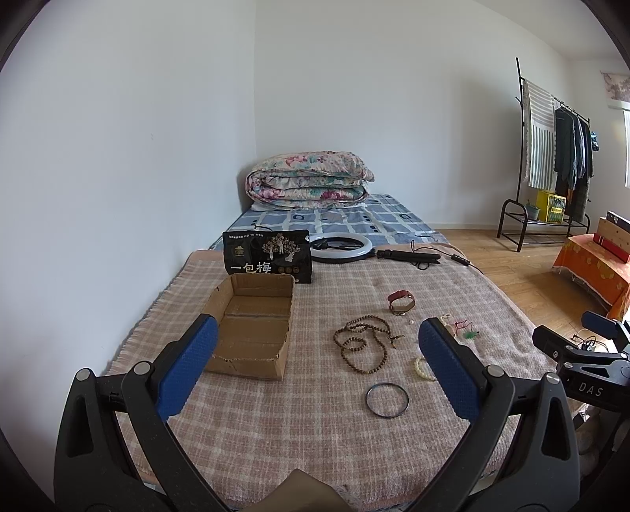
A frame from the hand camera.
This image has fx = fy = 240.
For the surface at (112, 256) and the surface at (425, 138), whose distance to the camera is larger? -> surface at (425, 138)
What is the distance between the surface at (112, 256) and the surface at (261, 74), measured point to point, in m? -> 1.71
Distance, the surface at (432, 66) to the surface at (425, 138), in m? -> 0.67
